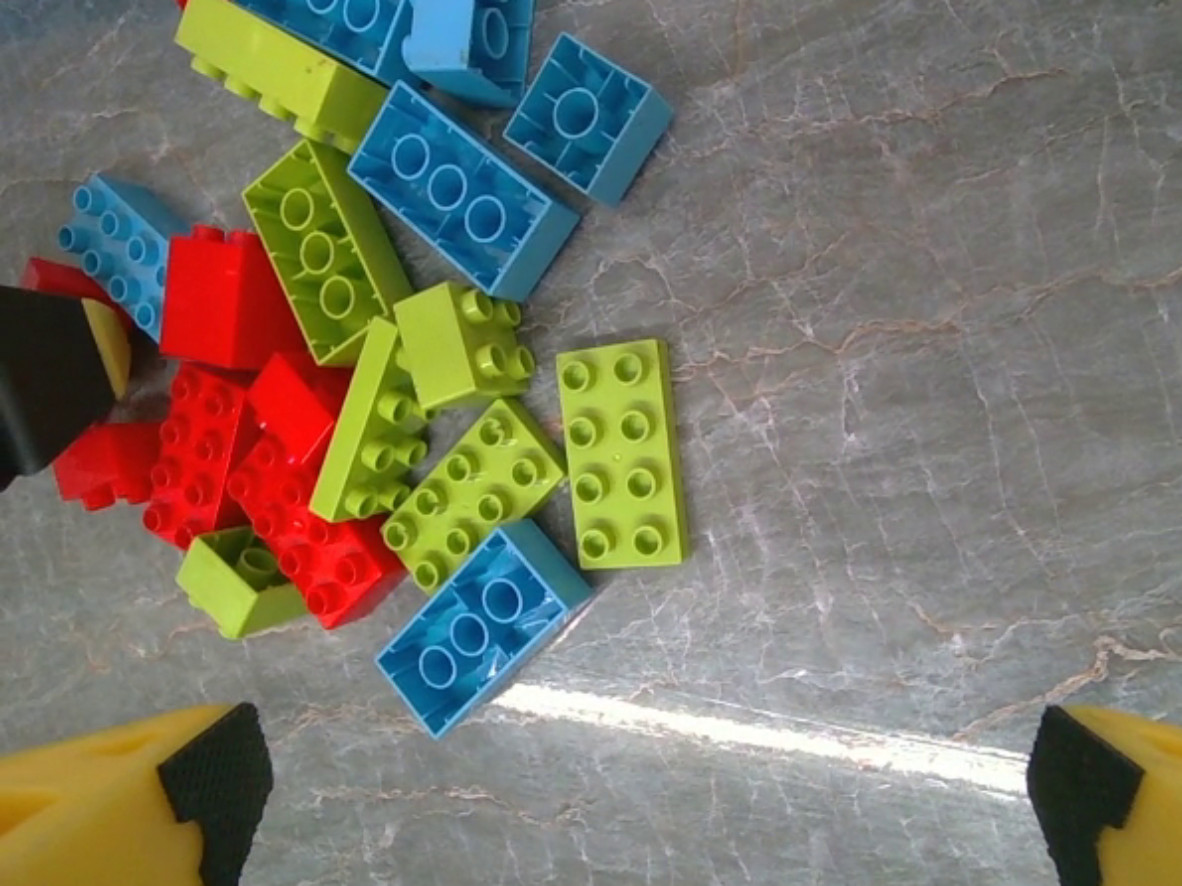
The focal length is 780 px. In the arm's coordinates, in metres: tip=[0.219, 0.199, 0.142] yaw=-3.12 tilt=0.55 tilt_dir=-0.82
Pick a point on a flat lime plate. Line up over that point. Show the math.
Flat lime plate: pixel (620, 453)
Where the gripper would land: (823, 554)
Offset right in the image ~ -0.056 m
Offset up in the image ~ 0.027 m
Image right, in the arm's axes = (cos(yaw), sin(yaw)) = (cos(-3.12), sin(-3.12)) = (-1.000, -0.022)
Image up, in the arm's axes = (-sin(yaw), cos(yaw)) = (0.022, -1.000)
Move = offset right * image right + offset up * image up = -0.056 * (-1.000, -0.022) + 0.027 * (0.022, -1.000) = (0.057, -0.026) m
Target = tip + move = (0.219, 0.199) + (0.057, -0.026) = (0.276, 0.173) m
Length of the move = sqrt(0.057**2 + (-0.026)**2) = 0.063 m
Lined up already (within 0.02 m)? 0.063 >= 0.02, so no
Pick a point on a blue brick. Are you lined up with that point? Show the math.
Blue brick: pixel (481, 622)
Where the gripper would land: (823, 554)
Offset right in the image ~ -0.093 m
Offset up in the image ~ -0.022 m
Image right, in the arm's axes = (cos(yaw), sin(yaw)) = (cos(-3.12), sin(-3.12)) = (-1.000, -0.022)
Image up, in the arm's axes = (-sin(yaw), cos(yaw)) = (0.022, -1.000)
Move = offset right * image right + offset up * image up = -0.093 * (-1.000, -0.022) + (-0.022) * (0.022, -1.000) = (0.093, 0.024) m
Target = tip + move = (0.219, 0.199) + (0.093, 0.024) = (0.312, 0.223) m
Length of the move = sqrt(0.093**2 + 0.024**2) = 0.096 m
Lined up (within 0.02 m)? 0.096 >= 0.02, so no
